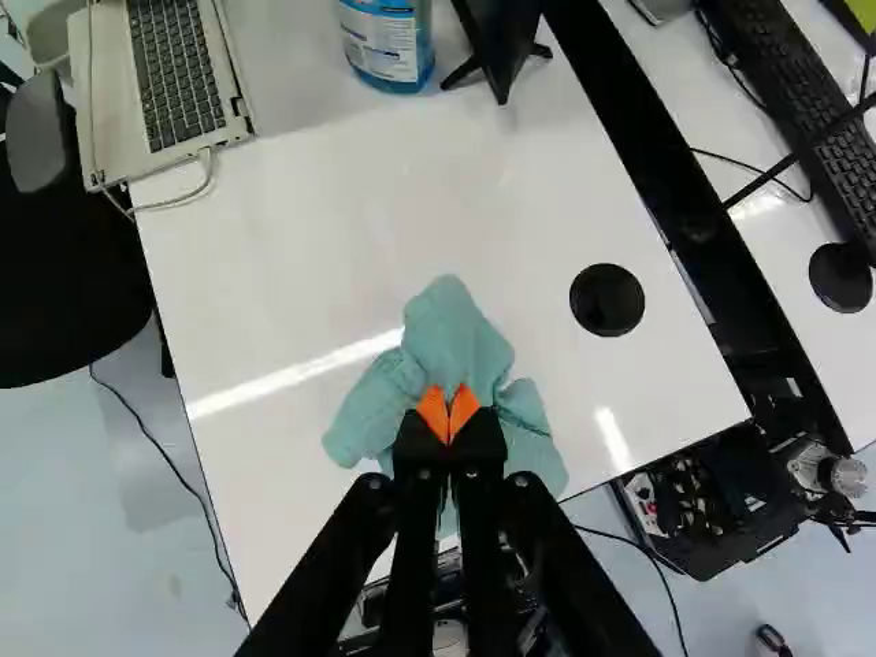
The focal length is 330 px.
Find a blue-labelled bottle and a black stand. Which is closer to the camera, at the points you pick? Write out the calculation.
Blue-labelled bottle: at (386, 45), depth: about 36.5 cm
Black stand: at (503, 41), depth: about 32.9 cm
Comparison: 32.9 < 36.5
Answer: black stand
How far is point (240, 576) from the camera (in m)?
0.34
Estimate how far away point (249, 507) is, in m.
0.35
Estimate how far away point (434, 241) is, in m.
0.40
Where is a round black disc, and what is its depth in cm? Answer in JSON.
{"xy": [605, 300], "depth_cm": 38.8}
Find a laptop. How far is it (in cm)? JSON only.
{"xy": [175, 82], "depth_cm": 41.4}
